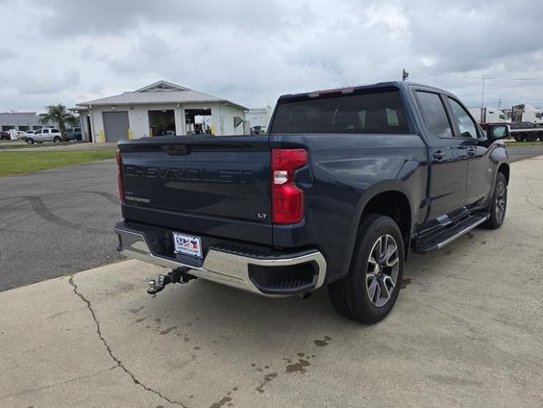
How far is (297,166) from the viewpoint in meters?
2.63

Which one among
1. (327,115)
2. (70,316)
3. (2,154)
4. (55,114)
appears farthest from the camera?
(55,114)

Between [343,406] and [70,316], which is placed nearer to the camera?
[343,406]

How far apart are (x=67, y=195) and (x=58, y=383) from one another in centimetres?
800

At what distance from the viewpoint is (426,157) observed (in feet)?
12.9

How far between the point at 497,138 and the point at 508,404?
3.89m

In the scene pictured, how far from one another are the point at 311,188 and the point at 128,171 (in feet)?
5.55

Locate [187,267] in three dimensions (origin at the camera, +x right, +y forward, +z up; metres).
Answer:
(-0.59, 3.07, -0.44)

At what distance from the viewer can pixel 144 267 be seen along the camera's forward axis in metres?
4.90

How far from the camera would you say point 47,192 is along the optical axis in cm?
1046

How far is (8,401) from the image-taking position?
2599 millimetres

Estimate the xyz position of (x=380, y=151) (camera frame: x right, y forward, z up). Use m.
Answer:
(0.82, 3.32, 0.40)

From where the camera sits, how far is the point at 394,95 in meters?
4.10

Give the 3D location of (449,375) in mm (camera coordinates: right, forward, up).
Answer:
(1104, 2715, -1066)

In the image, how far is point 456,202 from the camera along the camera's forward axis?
15.4 feet

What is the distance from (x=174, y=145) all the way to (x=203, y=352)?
4.86 ft

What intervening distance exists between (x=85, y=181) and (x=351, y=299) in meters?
11.4

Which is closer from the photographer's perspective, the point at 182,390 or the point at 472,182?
the point at 182,390

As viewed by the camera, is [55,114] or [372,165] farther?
[55,114]

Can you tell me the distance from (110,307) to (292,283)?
197 centimetres

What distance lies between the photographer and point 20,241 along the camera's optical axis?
19.8ft

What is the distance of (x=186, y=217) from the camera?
10.3 feet

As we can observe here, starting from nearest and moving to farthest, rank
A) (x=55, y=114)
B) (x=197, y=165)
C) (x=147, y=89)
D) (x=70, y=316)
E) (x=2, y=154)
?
(x=197, y=165) → (x=70, y=316) → (x=2, y=154) → (x=147, y=89) → (x=55, y=114)
